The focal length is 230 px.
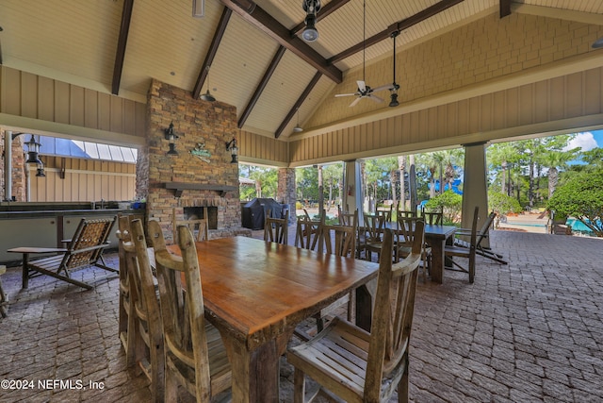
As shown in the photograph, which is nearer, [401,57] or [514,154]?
[401,57]

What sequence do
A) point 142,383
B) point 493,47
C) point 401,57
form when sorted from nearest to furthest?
point 142,383 < point 493,47 < point 401,57

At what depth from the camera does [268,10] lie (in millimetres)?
5418

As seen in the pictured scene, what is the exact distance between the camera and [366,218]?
13.3 ft

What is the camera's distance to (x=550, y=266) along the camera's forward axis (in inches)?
160

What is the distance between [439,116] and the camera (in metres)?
6.11

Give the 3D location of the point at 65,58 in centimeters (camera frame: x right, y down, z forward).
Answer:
(-490, -297, 482)

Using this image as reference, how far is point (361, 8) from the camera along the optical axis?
541 cm

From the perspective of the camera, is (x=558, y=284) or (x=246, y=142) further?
(x=246, y=142)

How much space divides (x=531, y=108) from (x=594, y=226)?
559 cm

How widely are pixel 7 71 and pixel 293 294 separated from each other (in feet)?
23.5

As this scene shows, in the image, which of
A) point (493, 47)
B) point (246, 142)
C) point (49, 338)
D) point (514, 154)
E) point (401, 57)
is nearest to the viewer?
point (49, 338)

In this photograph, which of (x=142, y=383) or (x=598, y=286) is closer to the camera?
(x=142, y=383)

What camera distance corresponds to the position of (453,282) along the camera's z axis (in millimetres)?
3475

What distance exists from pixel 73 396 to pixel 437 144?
24.2 ft

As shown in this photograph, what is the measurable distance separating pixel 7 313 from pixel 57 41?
513cm

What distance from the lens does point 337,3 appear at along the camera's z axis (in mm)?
5051

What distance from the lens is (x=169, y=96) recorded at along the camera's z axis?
19.5 ft

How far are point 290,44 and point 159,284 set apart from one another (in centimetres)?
665

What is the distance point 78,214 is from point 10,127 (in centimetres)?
205

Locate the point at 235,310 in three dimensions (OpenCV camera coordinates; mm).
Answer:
(-299, 488, 1045)

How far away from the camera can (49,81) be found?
15.9 feet

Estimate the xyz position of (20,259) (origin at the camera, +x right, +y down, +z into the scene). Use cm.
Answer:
(-510, 104, 421)
